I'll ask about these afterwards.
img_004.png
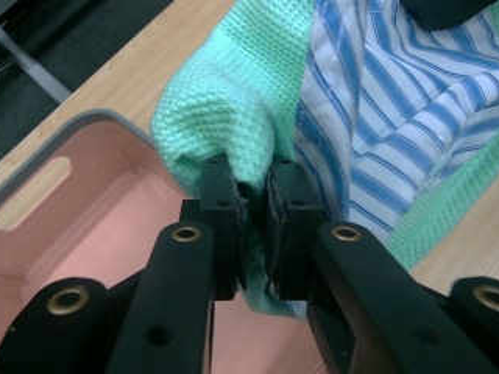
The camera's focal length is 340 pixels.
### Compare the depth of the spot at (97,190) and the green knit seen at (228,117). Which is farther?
the spot at (97,190)

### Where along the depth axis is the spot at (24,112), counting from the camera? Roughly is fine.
1.41 m

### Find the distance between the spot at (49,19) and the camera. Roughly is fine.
1.67 m

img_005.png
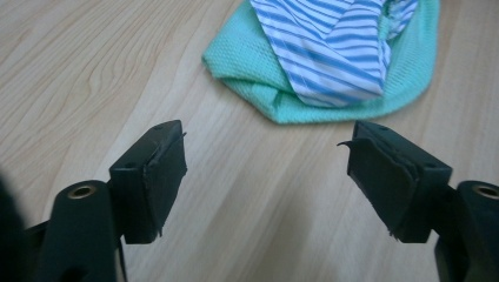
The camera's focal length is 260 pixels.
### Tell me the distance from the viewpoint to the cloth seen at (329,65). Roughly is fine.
0.15 m

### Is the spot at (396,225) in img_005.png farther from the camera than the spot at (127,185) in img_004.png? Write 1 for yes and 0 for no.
0

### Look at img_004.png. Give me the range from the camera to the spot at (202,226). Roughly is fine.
0.08 m

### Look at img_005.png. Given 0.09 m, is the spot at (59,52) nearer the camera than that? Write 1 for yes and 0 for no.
0

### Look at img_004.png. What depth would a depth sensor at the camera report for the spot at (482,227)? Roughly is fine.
0.27 m

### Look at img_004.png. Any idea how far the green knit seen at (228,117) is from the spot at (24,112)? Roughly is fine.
1.67 m

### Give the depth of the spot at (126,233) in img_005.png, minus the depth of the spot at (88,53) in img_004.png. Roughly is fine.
-1.42 m

